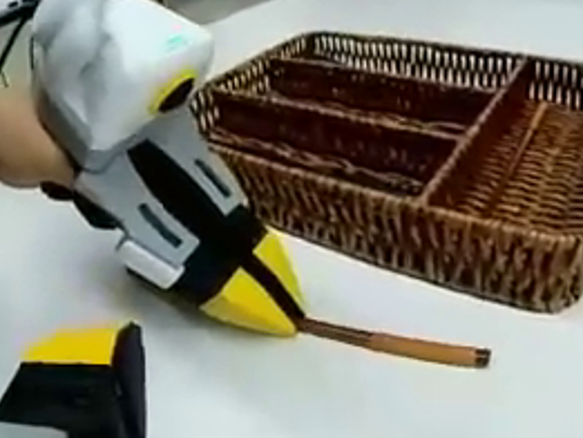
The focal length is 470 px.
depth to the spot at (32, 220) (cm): 38.2
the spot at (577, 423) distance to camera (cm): 17.4
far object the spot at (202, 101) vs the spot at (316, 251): spot at (202, 101)
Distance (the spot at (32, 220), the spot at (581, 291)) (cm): 42.2
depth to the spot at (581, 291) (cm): 22.7
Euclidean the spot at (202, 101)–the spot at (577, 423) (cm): 39.1
